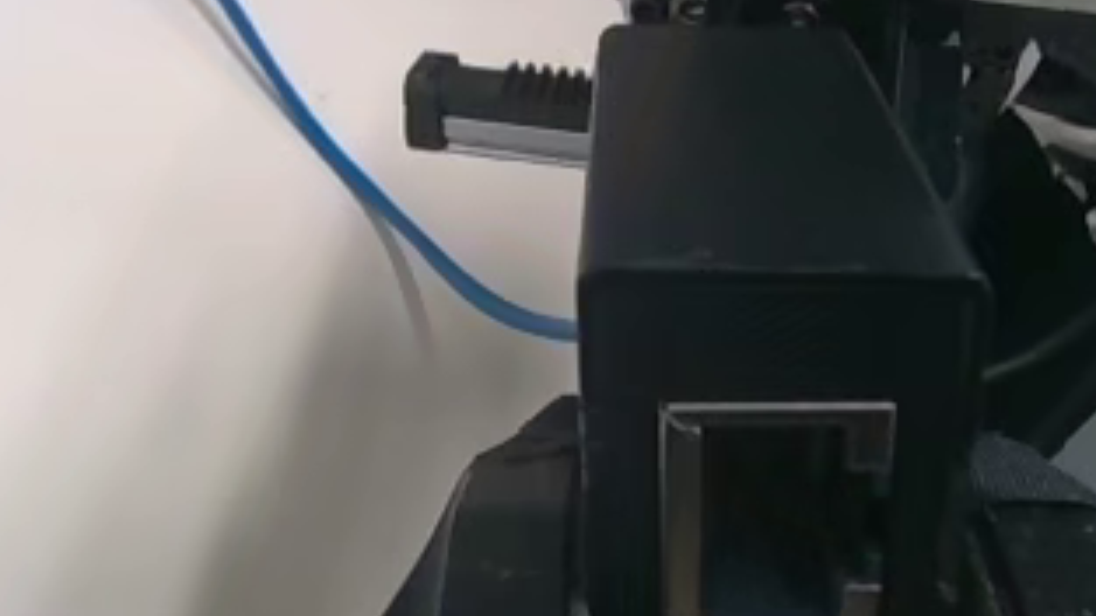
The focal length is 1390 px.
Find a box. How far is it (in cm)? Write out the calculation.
Pixel: (765, 540)
Endpoints: (583, 552), (943, 552)
Size in pixels = 943 - 583 = 360 px
Actual size ≈ 1.9 cm
Depth = focal length × actual size / size in pixels = 1390 × 1.9 / 360 = 7.3 cm
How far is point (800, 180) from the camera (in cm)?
8.2
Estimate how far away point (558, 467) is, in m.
0.085
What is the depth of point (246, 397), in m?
0.313
